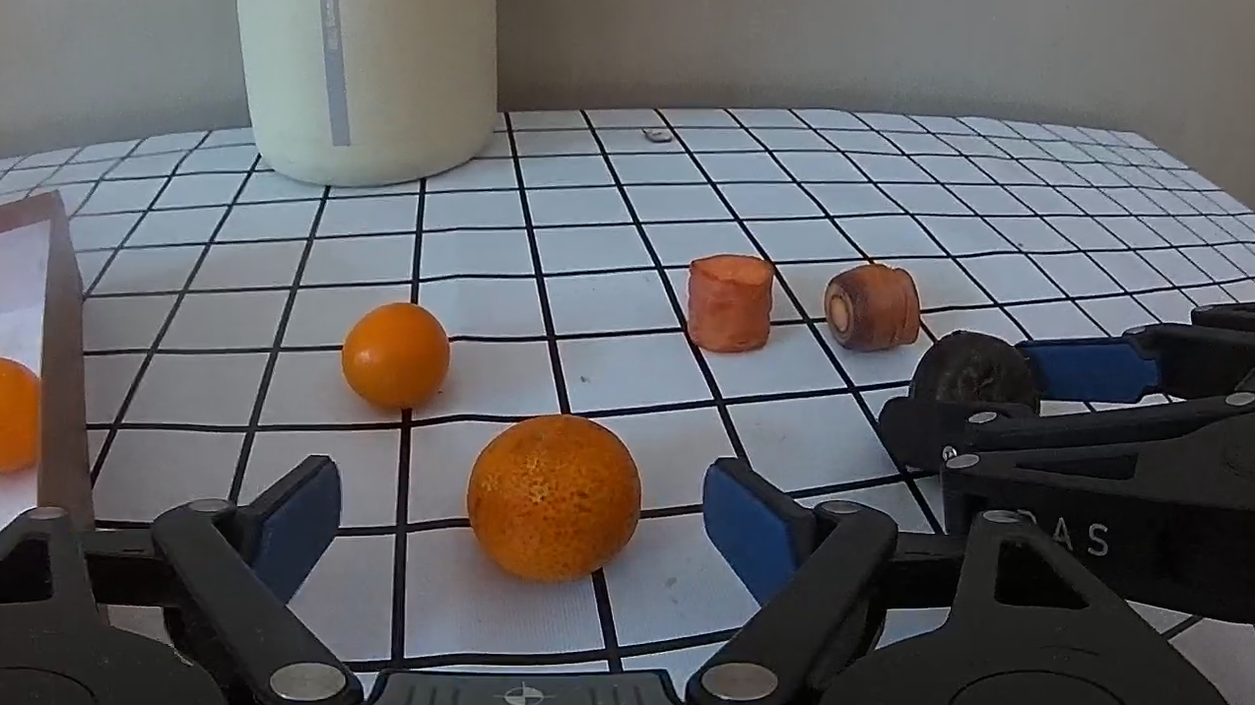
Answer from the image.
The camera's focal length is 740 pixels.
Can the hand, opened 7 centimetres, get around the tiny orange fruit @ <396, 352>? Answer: Yep.
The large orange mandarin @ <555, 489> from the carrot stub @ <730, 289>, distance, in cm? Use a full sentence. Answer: Between the large orange mandarin @ <555, 489> and the carrot stub @ <730, 289>, the distance is 11.1 centimetres.
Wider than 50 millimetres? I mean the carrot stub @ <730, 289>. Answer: Nope.
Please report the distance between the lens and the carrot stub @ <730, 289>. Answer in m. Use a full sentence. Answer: From the viewpoint of this photo, the carrot stub @ <730, 289> is 0.235 metres away.
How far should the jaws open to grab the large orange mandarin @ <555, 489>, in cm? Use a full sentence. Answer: Side to side, the width of the large orange mandarin @ <555, 489> is about 3.9 centimetres.
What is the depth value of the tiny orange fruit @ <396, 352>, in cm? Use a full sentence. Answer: The range from the camera to the tiny orange fruit @ <396, 352> is 20.7 centimetres.
